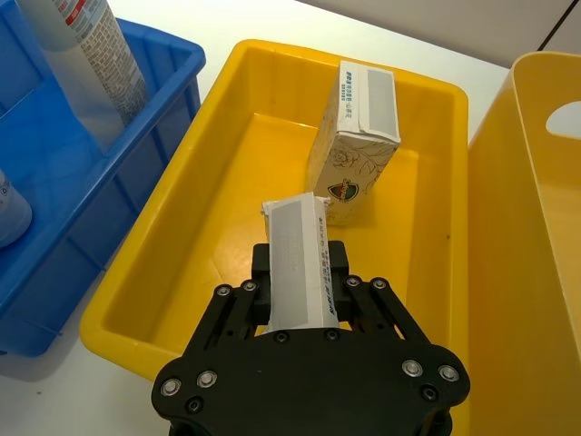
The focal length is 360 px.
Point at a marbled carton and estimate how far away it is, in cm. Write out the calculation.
Position in the image: (300, 259)
Endpoints: (269, 262), (329, 259)
Span in the image = √((329 - 269)² + (262 - 259)²) = 60 px
Real span ≈ 2.5 cm
Depth = focal length · real span / span in the image = 360 · 2.5 / 60 = 15.0 cm
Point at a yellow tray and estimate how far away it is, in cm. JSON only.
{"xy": [173, 246], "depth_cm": 22.4}
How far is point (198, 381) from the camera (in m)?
0.106
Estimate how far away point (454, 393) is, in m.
0.103
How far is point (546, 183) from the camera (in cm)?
30.2
